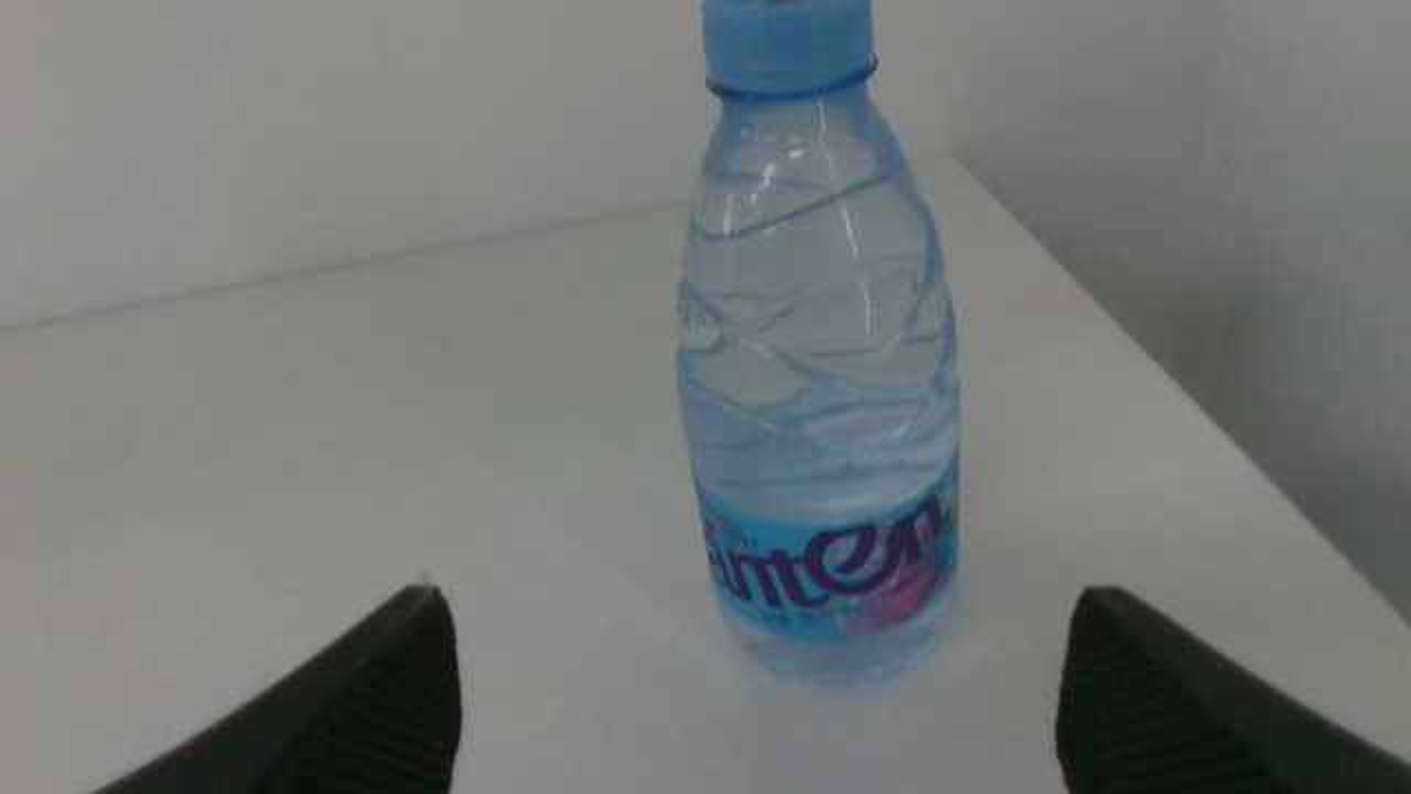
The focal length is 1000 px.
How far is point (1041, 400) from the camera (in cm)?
36.3
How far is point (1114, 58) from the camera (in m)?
0.529
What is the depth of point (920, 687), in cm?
26.4
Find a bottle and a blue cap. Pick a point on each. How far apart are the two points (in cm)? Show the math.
Bottle: at (816, 360), depth: about 20.8 cm
Blue cap: at (785, 45), depth: about 17.9 cm
Gap in the image plane: about 5.6 cm
Depth gap = 20.8 - 17.9 = 2.9 cm
Straight-line distance = sqrt(gap in the image plane^2 + depth gap^2) = sqrt(5.6^2 + 2.9^2) = 6.3 cm
